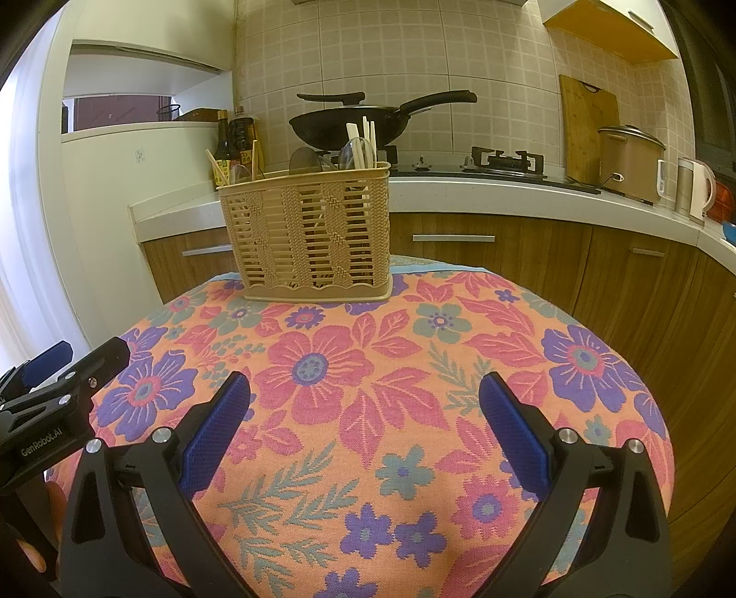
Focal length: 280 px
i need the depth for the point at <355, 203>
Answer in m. The depth is 0.261 m.
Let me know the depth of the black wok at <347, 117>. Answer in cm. Estimated at 52.8 cm.
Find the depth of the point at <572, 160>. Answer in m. The point at <572, 160> sits about 0.768 m away.
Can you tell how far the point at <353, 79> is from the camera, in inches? Estimated at 30.9 in.
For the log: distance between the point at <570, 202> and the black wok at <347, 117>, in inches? It comes to 19.1 in.
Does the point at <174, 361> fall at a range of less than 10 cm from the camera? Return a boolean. False
